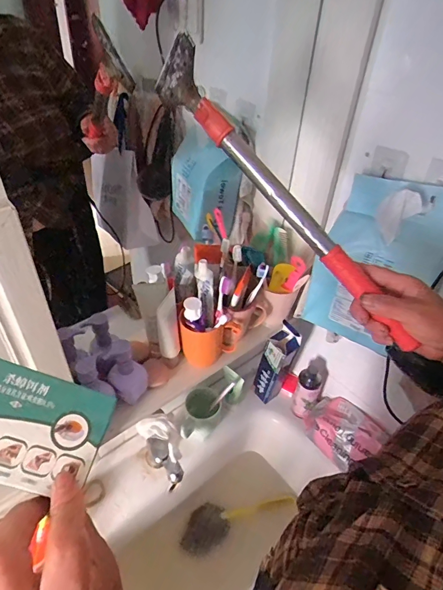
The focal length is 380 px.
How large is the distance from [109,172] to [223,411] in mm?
794

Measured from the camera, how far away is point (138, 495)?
818 millimetres

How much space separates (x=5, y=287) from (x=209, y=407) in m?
0.59

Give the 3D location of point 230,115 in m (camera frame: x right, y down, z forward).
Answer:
(0.020, -0.397, 0.840)

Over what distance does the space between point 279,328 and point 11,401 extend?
66.3cm

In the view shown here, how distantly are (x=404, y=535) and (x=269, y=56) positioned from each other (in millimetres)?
777

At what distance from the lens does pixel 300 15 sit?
1.987 ft

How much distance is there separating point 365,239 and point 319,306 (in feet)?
0.49

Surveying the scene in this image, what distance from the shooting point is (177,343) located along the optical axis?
27.83 inches

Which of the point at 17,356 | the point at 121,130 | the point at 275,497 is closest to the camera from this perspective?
the point at 17,356

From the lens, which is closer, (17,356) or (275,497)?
(17,356)

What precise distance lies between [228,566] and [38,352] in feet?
2.24

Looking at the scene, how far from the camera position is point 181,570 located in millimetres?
792

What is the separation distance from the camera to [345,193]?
0.69 m

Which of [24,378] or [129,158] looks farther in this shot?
[129,158]

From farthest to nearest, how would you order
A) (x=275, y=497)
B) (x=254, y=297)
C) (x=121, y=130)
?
1. (x=121, y=130)
2. (x=275, y=497)
3. (x=254, y=297)

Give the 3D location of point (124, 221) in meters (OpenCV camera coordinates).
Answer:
(-0.305, -0.234, 1.202)

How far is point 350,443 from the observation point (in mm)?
824

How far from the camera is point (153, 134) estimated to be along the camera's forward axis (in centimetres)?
101.3

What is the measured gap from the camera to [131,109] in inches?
40.56

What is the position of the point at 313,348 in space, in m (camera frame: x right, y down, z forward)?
(0.217, 0.127, 0.902)

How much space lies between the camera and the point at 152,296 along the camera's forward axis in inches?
26.99

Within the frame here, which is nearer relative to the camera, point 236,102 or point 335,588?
point 335,588
